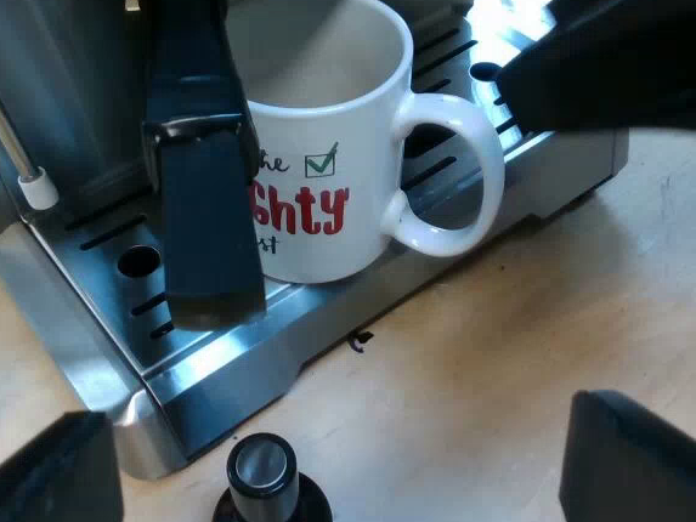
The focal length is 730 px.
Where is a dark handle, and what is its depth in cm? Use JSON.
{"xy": [198, 128], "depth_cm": 17.2}
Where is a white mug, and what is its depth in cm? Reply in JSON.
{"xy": [322, 55], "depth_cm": 30.6}
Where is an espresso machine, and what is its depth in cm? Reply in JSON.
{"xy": [95, 140], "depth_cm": 34.5}
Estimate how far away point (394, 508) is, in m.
0.32
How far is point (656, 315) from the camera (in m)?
0.38
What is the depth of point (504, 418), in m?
0.34
